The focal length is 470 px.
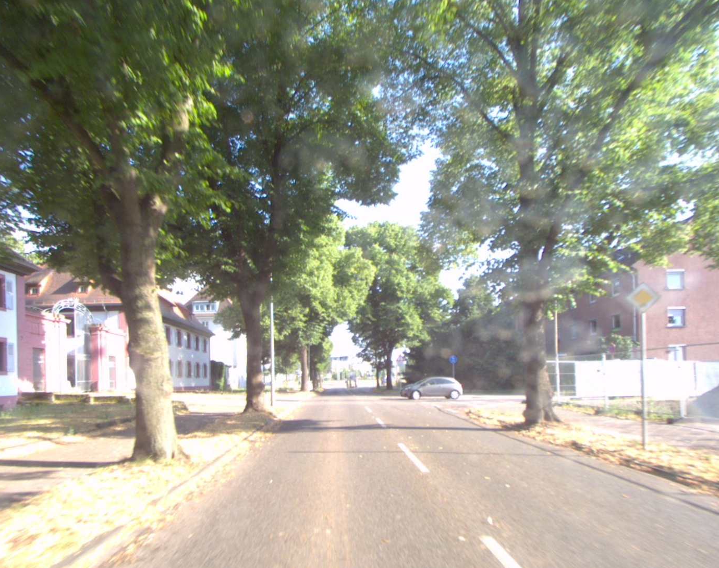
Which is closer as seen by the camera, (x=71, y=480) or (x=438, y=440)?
(x=71, y=480)

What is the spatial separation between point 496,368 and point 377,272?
14.5 meters

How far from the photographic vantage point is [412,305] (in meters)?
45.9

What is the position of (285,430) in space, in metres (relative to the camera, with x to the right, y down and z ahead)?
(-2.24, 4.37, 13.68)

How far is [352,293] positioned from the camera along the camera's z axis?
43537 mm

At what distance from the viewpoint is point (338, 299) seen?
41826 millimetres

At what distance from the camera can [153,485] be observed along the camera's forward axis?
20.1ft

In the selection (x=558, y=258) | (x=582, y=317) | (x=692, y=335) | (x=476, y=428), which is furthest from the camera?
(x=582, y=317)

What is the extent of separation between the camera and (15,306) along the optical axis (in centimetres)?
2201

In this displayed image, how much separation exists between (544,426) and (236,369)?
64235mm

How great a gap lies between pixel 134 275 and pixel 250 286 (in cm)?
1076

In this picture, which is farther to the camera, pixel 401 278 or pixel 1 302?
pixel 401 278

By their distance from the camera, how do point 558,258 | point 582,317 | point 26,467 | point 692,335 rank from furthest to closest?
1. point 582,317
2. point 692,335
3. point 558,258
4. point 26,467

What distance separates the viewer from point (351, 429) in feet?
44.0

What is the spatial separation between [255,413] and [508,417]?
8842 millimetres

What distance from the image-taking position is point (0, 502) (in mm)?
5492

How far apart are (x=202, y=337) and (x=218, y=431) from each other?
42508 mm

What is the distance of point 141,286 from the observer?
7398mm

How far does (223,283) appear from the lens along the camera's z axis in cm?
1753

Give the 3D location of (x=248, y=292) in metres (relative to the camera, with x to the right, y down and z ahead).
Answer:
(-4.13, 0.35, 17.55)

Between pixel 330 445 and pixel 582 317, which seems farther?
pixel 582 317

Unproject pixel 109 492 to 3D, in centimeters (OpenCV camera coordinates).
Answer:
(-339, 277, 581)

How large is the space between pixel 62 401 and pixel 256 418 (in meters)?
13.4
